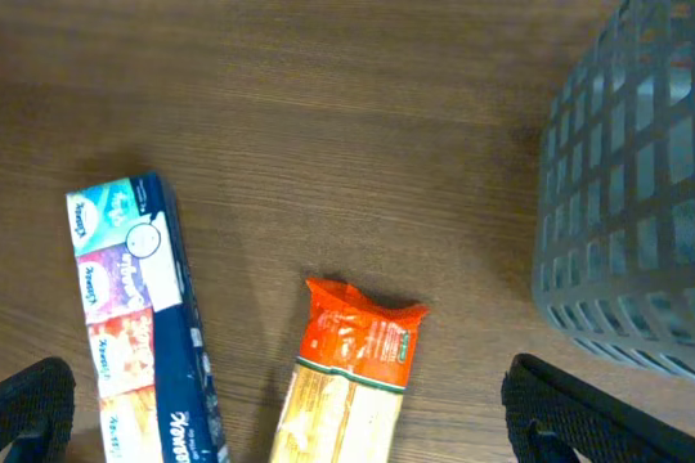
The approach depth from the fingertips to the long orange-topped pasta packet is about 16 centimetres.
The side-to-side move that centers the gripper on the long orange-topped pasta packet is 4 centimetres to the right.
